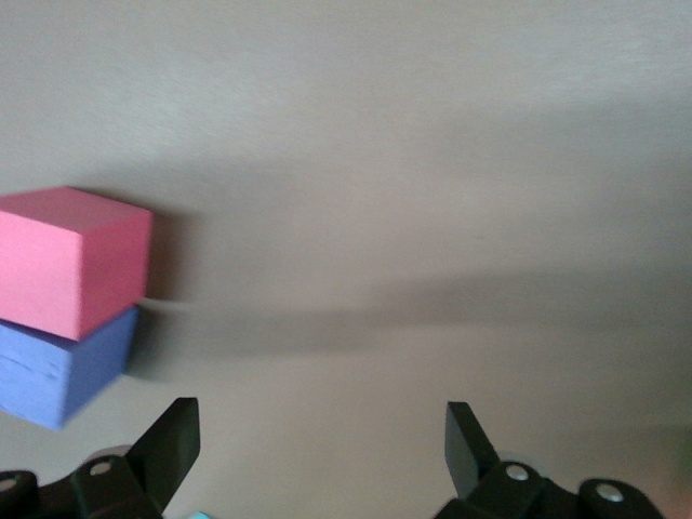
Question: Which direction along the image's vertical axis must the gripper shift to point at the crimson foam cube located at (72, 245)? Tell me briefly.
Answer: I'd say up.

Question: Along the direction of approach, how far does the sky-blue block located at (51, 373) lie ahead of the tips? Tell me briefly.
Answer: About 6.2 cm.

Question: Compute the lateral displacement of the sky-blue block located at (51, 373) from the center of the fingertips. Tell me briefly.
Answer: That's 15.2 cm left.

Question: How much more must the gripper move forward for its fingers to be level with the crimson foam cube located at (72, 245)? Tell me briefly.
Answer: Something like 4.2 cm.

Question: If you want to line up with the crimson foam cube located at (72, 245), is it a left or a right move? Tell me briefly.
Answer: Left, I think.

